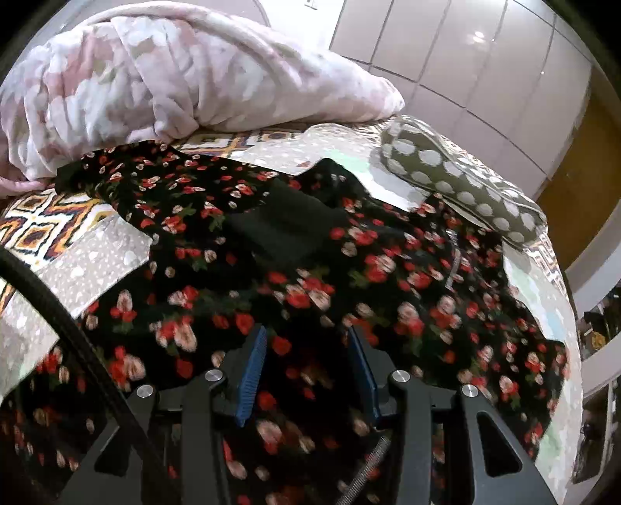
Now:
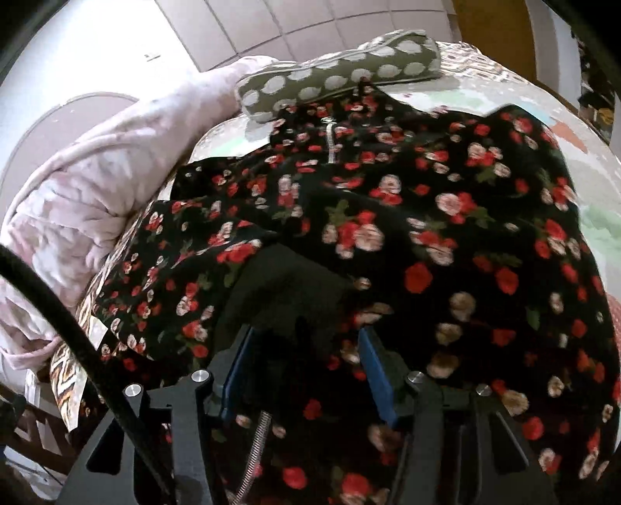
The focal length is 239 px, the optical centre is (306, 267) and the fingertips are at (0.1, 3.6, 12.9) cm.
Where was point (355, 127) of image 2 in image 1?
[472, 268]
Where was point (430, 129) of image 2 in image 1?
[509, 313]
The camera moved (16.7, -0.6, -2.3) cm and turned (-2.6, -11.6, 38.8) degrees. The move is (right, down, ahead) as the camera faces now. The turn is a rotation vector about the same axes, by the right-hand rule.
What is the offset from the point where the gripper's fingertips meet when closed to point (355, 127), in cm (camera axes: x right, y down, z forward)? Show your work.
Same point in image 1: (472, 268)
Lens distortion: too large to triangulate
Depth ≈ 24.4 cm
Right of the camera ≈ 5.8 cm
Down from the camera ≈ -16.6 cm
From the fingertips = (right, down, depth) - fingertips = (5.8, -16.6, 24.4) - (0.1, 3.6, 12.9) = (5.7, -20.2, 11.5) cm
Between the fingers? no
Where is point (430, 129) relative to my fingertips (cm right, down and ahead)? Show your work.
Same point in image 1: (509, 313)
Lens distortion: too large to triangulate
Depth ≈ 19.9 cm
Right of the camera ≈ 13.2 cm
Down from the camera ≈ -14.7 cm
From the fingertips = (right, down, depth) - fingertips = (13.2, -14.7, 19.9) - (0.1, 3.6, 12.9) = (13.1, -18.3, 7.0) cm
Between the fingers? no
